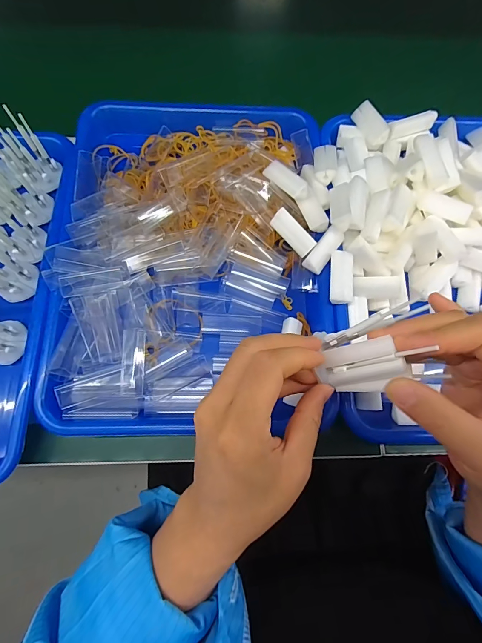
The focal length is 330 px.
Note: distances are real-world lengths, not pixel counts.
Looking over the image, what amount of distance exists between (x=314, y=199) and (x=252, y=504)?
25.4 centimetres

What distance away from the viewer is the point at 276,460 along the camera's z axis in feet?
0.595

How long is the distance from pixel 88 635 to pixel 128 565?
0.141 ft

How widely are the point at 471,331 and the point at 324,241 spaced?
0.154 m

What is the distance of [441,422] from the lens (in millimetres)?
166

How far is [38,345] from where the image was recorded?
278mm

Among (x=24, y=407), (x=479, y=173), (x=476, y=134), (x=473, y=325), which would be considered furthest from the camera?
(x=476, y=134)

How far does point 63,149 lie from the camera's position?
33.7 cm

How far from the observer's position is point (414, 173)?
11.63 inches

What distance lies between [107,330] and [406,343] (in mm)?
234

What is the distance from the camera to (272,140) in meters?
0.354

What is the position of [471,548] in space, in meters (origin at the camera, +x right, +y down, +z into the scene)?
(0.155, 0.152, 0.222)

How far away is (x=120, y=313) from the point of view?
0.290 metres

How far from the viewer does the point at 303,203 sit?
0.307 metres

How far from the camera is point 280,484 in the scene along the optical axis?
180 mm

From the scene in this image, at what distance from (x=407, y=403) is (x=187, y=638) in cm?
18.1

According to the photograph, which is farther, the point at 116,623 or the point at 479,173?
the point at 479,173

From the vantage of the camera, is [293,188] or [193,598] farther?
[293,188]

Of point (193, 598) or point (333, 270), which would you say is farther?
point (333, 270)

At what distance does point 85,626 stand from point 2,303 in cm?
26.0

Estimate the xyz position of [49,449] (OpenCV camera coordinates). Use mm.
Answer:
(-157, 105, 273)

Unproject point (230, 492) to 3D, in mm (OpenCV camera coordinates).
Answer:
(-5, 88, 170)

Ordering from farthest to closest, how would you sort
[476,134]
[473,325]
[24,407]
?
[476,134], [24,407], [473,325]
